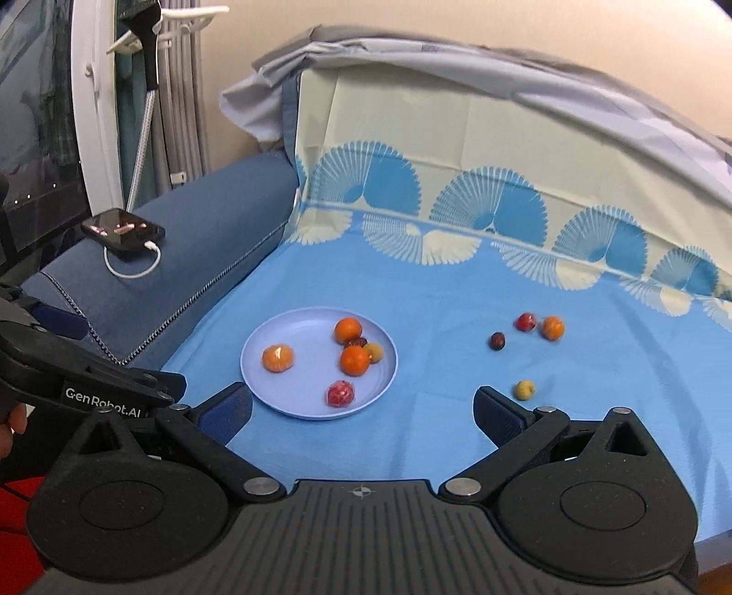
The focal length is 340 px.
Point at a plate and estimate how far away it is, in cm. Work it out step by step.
Pixel: (296, 391)
Opposite edges: (240, 363), (397, 363)
Size in the image = 397 − 240 = 157 px
Physical size ≈ 19.5 cm
Distance = focal length × physical size / size in the image = 340 × 19.5 / 157 = 42.2 cm
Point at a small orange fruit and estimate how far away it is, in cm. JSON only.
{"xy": [552, 327], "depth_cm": 47.9}
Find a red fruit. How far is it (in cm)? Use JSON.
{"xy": [341, 393], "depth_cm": 36.9}
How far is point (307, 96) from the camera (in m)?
0.700
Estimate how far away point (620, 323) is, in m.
0.514
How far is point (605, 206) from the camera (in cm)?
62.1
